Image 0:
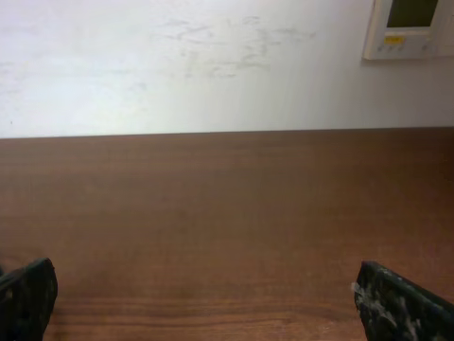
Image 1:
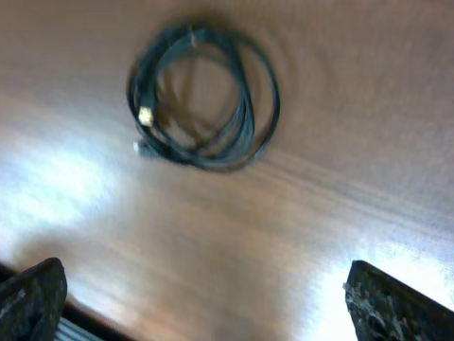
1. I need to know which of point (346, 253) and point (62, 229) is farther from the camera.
point (62, 229)
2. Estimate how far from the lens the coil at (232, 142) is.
12.7in
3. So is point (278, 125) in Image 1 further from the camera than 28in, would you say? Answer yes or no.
no
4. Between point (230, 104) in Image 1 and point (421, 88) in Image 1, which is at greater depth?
point (230, 104) in Image 1
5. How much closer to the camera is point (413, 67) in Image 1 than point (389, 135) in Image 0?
14.3in
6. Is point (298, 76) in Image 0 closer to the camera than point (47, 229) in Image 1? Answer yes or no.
no
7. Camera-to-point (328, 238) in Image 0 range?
14.3in
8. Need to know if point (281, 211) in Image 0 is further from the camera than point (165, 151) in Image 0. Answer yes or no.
no
